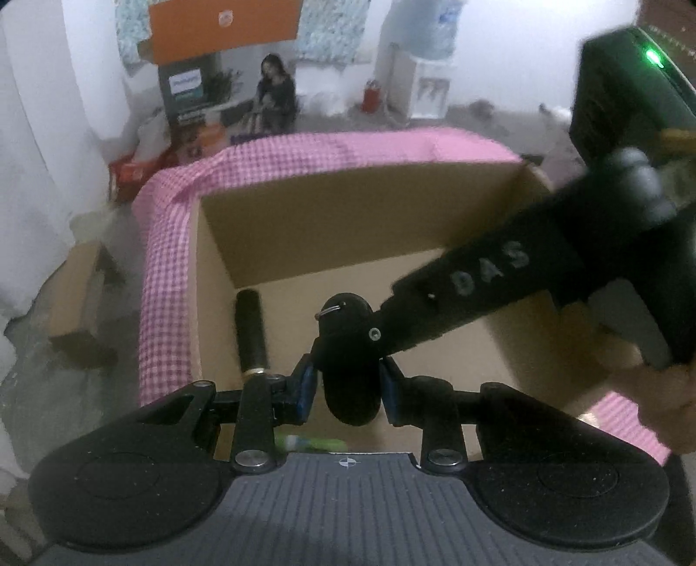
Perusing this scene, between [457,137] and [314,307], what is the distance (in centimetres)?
39.9

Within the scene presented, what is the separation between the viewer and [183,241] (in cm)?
30.4

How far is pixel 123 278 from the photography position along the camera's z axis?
31.74 inches

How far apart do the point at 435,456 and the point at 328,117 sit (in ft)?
5.35

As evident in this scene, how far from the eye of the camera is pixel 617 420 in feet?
0.75

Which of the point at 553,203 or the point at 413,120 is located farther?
the point at 413,120

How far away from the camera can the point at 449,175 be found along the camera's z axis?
26.1 cm

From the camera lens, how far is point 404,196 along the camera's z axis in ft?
0.88

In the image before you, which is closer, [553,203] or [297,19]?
[553,203]

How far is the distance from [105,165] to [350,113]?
1.16 metres

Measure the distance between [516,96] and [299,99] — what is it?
1391 millimetres

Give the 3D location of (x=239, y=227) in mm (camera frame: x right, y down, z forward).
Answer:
(-85, -47, 237)

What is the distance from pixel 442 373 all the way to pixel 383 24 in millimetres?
1688

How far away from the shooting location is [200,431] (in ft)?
0.24

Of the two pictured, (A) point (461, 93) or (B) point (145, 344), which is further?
(A) point (461, 93)

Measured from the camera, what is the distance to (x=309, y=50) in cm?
124.6

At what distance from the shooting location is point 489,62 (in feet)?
4.72

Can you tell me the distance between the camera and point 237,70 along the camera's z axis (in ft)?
2.49

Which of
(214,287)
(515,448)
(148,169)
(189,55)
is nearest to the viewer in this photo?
(515,448)

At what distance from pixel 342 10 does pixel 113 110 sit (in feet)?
3.65

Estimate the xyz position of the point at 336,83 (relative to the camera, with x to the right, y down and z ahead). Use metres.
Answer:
(-0.075, -1.046, 1.427)

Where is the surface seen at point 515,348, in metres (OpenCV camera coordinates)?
(0.152, 0.055, 0.271)

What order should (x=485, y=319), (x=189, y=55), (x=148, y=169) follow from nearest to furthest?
(x=485, y=319) < (x=189, y=55) < (x=148, y=169)
